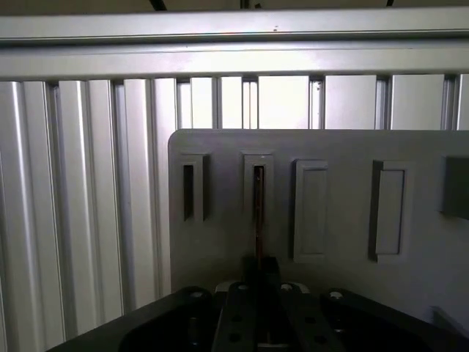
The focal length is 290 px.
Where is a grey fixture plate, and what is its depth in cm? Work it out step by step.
Position in the image: (355, 223)
Endpoints: (318, 288), (319, 130)
Apparent size = √((319 − 318)² + (288 − 130)²) = 158 px
Actual size ≈ 9.3 cm
Depth = focal length × actual size / apparent size = 290 × 9.3 / 158 = 17.1 cm
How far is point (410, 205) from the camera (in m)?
0.16
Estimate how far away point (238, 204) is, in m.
0.17
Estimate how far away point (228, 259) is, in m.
0.17
